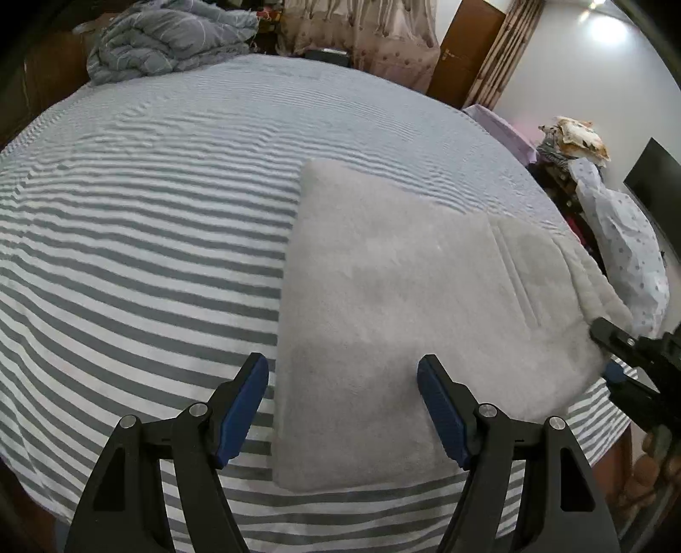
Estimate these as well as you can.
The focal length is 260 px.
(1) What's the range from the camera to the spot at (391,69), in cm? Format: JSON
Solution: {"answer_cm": 238.7}
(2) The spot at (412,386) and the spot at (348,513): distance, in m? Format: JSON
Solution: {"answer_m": 0.098}
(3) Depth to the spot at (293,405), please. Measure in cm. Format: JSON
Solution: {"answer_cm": 10.9}
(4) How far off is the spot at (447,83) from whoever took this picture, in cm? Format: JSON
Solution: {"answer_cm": 251.6}
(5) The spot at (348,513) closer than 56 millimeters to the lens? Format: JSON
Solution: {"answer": false}
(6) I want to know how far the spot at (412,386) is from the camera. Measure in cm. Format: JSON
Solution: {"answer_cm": 11.8}
